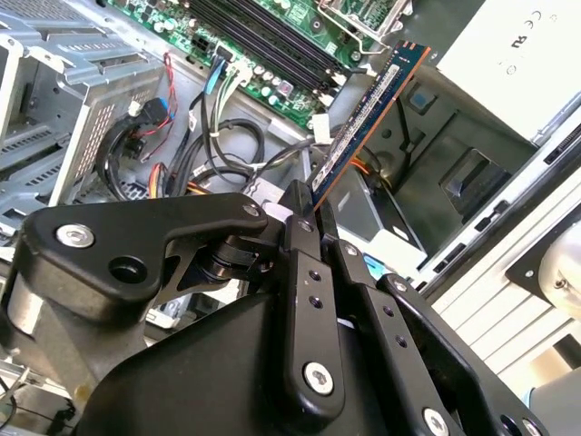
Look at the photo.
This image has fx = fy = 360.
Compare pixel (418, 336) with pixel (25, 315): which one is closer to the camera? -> pixel (25, 315)
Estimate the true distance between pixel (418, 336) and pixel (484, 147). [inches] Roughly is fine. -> 9 inches
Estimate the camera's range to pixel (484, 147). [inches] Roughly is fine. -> 11 inches
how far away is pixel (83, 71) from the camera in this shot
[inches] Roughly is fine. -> 8 inches
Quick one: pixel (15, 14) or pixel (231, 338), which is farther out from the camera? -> pixel (15, 14)
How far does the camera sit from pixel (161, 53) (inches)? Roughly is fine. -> 13 inches
